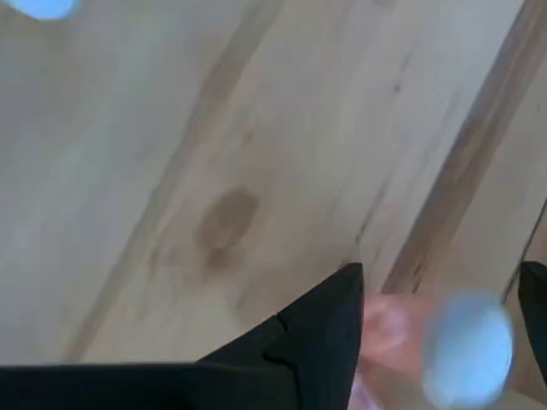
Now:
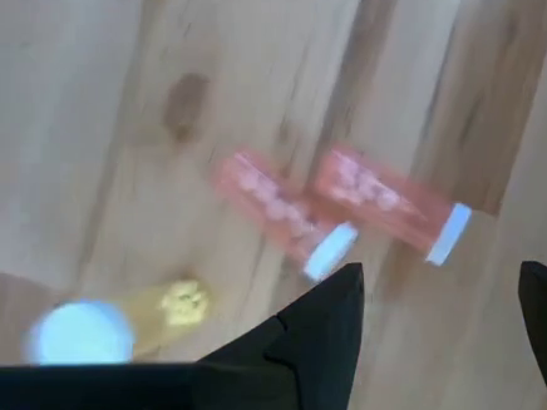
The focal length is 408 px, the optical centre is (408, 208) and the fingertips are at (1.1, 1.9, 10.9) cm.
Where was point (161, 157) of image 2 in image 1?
[185, 280]
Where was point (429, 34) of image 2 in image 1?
[522, 198]
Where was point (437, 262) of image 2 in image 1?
out of view
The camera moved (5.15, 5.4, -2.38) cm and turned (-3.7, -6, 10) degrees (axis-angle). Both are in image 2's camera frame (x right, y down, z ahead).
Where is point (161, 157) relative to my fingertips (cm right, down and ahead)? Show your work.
In image 1: (185, 280)
Lens distortion: small
Corrected for the turn = (185, 280) rotated by (3.7, 6, -10) degrees = (252, 282)
Disparity in y = 282 - 157 = 125 px
Pixels from centre = 282 - 208 = 74 px
Depth = (focal length · move down - pixels from centre · move ahead) / disparity = (408 · 5.4 - 74 · (-2.38)) / 125 = (2203.2 - (-176.12)) / 125 = 2379.32 / 125 = 19.0 cm
Right of the camera ≈ -11.7 cm
Down from the camera ≈ -2.4 cm
Offset = (right, down, depth) - fingertips = (-11.7, -2.4, 19.0) - (1.1, 1.9, 10.9) = (-12.8, -4.3, 8.1) cm
If I closed now, would that point be between the fingertips? no
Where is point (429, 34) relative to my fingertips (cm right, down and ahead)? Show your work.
In image 1: (522, 198)
Lens distortion: small
Corrected for the turn = (522, 198) rotated by (3.7, 6, -10) degrees = (564, 147)
Disparity in x = 564 - 429 = 135 px
Pixels from centre = 564 - 408 = 156 px
Depth = (focal length · move right - pixels from centre · move ahead) / disparity = (408 · 5.15 - 156 · (-2.38)) / 135 = (2101.2 - (-371.28)) / 135 = 2472.48 / 135 = 18.3 cm
Right of the camera = (x - centre x) · depth / focal length = (429 - 408) · 18.3 / 408 = 0.9 cm
Down from the camera = (y - centre y) · depth / focal length = (34 - 208) · 18.3 / 408 = -7.8 cm
Offset = (right, down, depth) - fingertips = (0.9, -7.8, 18.3) - (1.1, 1.9, 10.9) = (-0.2, -9.7, 7.4) cm
If I closed now, would that point be between the fingertips? no
